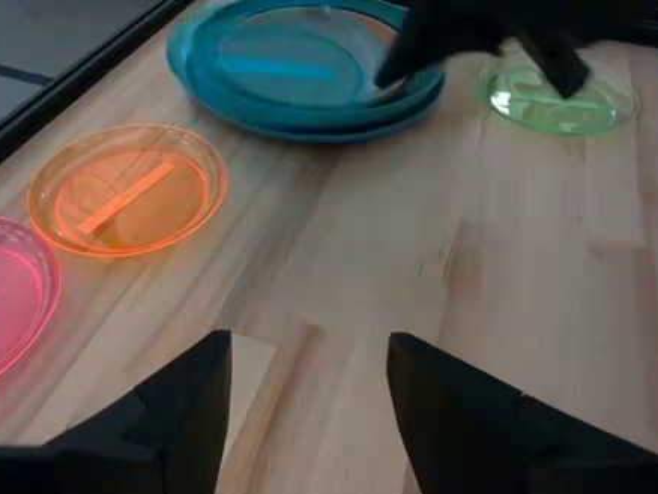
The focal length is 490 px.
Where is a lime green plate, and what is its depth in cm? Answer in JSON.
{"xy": [571, 110], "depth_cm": 48.0}
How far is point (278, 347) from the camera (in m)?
0.311
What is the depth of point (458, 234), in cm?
37.5
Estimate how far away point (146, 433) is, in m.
0.062
